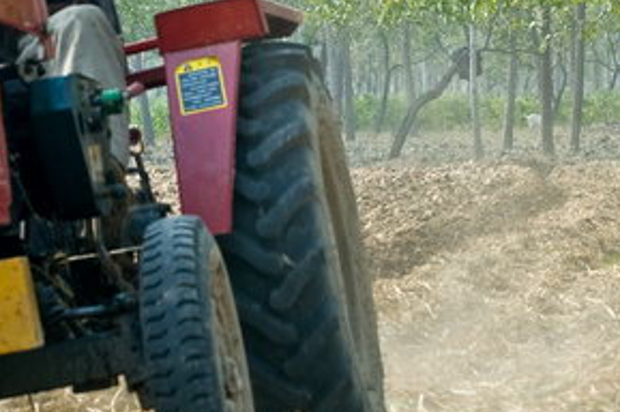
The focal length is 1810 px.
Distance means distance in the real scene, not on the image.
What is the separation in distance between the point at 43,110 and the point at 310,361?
1195 millimetres

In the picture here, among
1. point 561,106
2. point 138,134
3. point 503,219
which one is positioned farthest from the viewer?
point 561,106

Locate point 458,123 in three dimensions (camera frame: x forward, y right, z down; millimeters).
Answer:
(60465, 4944, -2760)

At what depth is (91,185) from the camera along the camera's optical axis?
15.8ft

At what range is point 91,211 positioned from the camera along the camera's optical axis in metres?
4.86

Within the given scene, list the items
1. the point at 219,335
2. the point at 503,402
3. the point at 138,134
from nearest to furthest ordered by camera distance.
the point at 219,335 < the point at 138,134 < the point at 503,402

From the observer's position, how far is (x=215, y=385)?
442 centimetres

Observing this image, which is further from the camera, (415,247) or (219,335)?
(415,247)

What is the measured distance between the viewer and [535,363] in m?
8.61

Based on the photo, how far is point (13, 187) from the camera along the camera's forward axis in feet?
15.7

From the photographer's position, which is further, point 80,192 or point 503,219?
point 503,219

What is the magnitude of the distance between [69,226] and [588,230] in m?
9.53

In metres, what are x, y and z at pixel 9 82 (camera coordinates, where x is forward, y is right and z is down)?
(4.84, -0.81, -0.33)

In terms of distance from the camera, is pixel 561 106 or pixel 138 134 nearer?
pixel 138 134

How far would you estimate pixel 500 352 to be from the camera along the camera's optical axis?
9044 mm

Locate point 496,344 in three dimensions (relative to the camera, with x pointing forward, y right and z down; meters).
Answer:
(9.24, 0.95, 0.70)

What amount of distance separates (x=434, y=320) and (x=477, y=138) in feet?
90.0

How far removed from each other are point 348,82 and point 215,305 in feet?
145

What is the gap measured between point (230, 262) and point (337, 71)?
1579 inches

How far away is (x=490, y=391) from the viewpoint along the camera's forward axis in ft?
25.6

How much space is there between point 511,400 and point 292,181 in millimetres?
2401

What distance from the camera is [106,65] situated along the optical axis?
5175mm

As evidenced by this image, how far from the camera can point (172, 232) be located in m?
4.63
